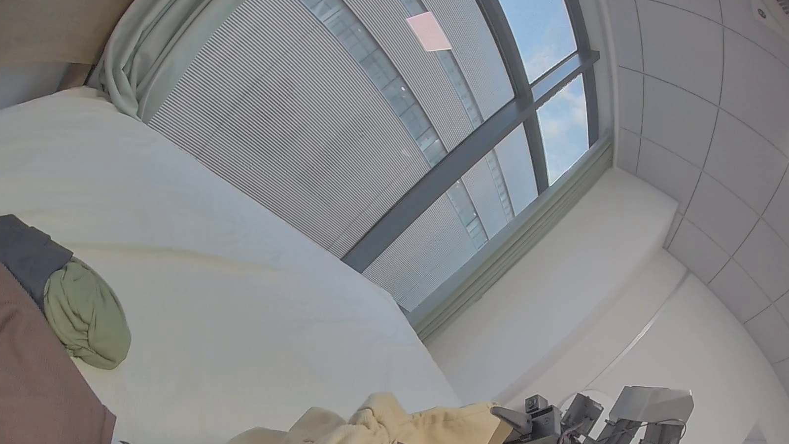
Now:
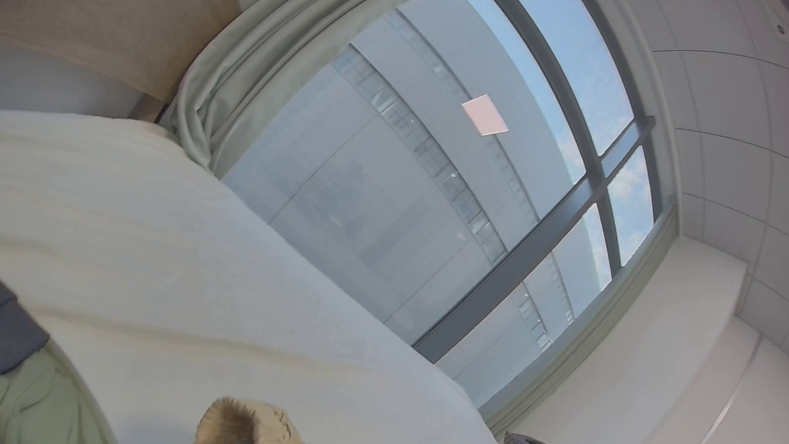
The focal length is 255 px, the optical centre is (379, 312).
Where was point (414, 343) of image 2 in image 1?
[342, 255]
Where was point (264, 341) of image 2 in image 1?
[194, 249]
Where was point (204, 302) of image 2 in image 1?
[151, 227]
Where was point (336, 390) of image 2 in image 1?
[250, 280]
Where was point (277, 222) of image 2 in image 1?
[203, 154]
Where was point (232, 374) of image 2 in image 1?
[174, 268]
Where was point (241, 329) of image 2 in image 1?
[177, 242]
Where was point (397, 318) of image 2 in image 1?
[324, 232]
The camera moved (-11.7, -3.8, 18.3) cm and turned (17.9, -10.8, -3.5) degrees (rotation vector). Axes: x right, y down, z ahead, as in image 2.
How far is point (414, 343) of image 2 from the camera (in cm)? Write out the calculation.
In image 1: (342, 255)
Lens distortion: small
Corrected for the turn = (342, 255) rotated by (-17.9, 10.8, 3.5) degrees = (392, 335)
Disparity in x = 392 - 414 = -22 px
Pixels from centre = 392 - 379 = 13 px
Depth = (focal length × move right - pixels from centre × move ahead) / disparity = (255 × (-11.7) - 13 × 18.3) / (-22) = (-2983.5 - 237.9) / (-22) = -3221.4 / (-22) = 146.4 cm
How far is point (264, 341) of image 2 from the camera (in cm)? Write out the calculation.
In image 1: (194, 249)
Lens distortion: too large to triangulate
Depth by eye ≈ 34.6 cm
